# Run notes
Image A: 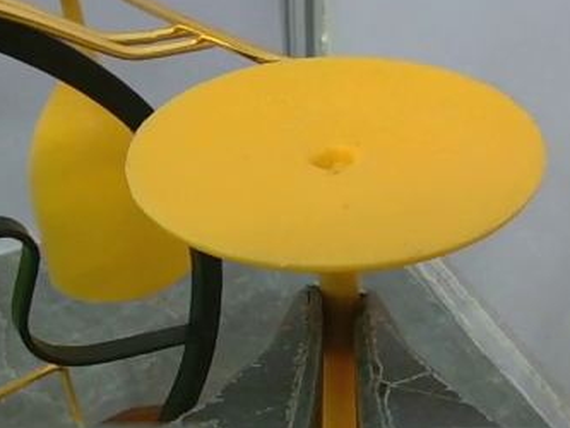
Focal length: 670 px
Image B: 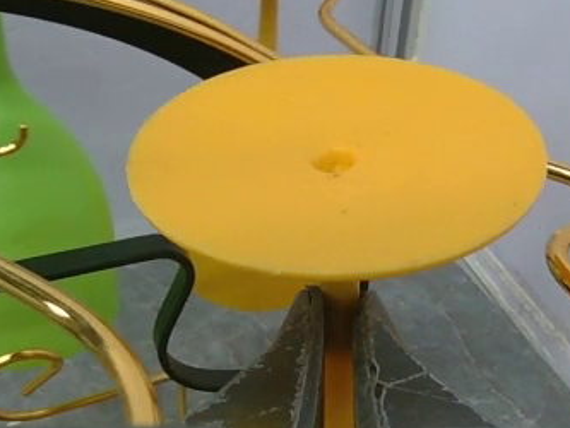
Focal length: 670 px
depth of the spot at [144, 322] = 459 millimeters
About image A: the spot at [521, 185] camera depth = 107 millimeters
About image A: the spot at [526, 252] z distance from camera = 377 millimeters
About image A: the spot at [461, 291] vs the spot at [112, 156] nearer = The spot at [112, 156]
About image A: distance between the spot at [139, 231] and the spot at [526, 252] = 215 millimeters
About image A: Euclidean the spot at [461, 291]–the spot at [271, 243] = 379 millimeters
